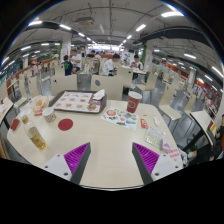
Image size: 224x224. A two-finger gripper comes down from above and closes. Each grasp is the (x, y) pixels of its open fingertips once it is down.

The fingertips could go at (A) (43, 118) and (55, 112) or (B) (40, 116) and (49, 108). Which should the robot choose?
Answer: A

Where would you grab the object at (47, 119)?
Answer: [[43, 118], [55, 112]]

